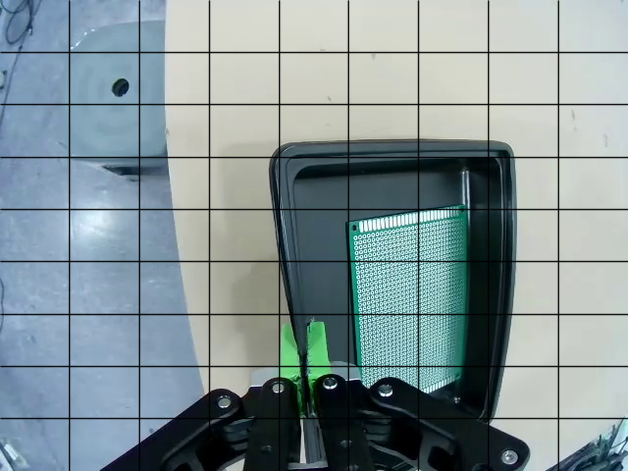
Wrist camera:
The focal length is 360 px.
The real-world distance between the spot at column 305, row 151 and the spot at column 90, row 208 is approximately 1.073 meters.
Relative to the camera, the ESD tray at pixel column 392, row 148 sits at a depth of 0.146 meters.
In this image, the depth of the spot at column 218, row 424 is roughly 0.087 meters.
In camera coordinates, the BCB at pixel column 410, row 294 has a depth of 0.189 meters.
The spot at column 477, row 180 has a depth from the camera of 0.185 meters.
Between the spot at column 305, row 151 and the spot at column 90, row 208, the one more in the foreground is the spot at column 305, row 151.
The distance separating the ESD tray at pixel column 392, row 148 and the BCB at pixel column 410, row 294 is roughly 0.084 meters.
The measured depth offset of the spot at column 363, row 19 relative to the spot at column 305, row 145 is 0.064 meters.
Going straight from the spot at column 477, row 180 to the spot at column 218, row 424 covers 0.177 meters.
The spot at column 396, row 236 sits 0.181 meters from the camera.
